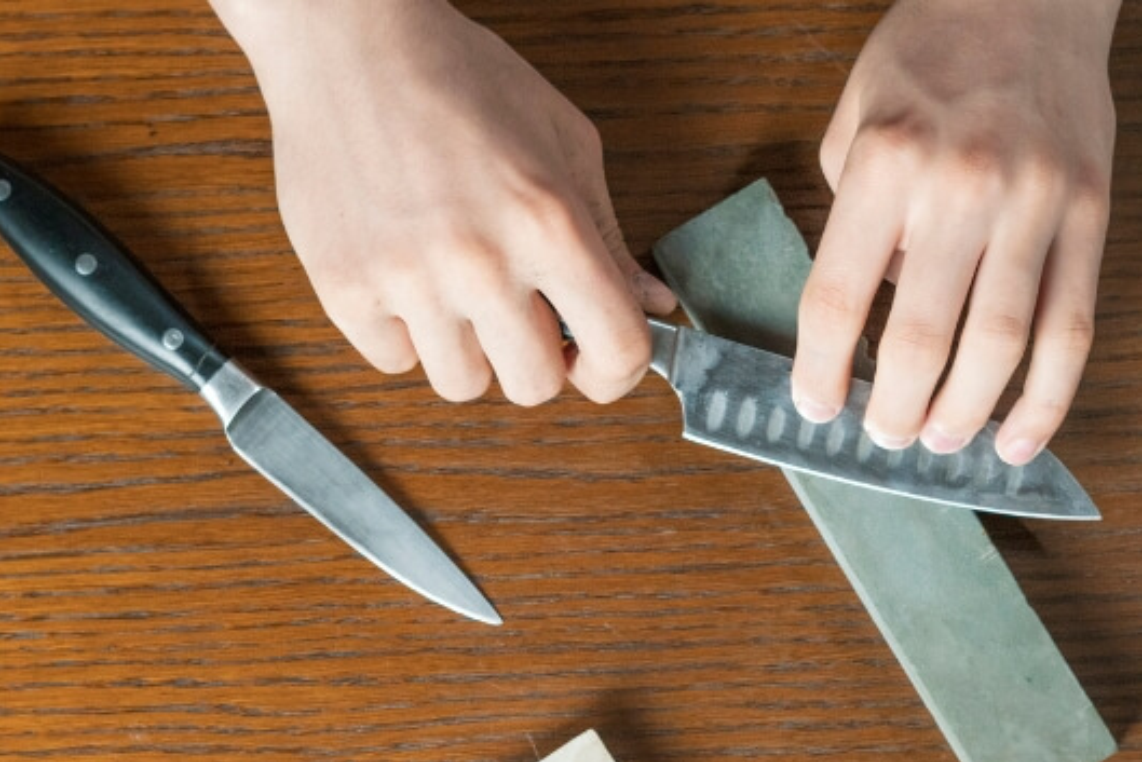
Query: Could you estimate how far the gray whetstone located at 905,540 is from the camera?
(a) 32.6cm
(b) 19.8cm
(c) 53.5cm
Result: (c)
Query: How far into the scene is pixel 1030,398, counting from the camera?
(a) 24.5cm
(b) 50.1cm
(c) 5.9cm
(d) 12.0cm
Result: (b)
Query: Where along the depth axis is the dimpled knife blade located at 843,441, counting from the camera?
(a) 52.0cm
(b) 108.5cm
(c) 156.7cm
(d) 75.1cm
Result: (a)
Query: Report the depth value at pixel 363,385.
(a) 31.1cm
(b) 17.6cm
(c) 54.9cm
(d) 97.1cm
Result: (c)
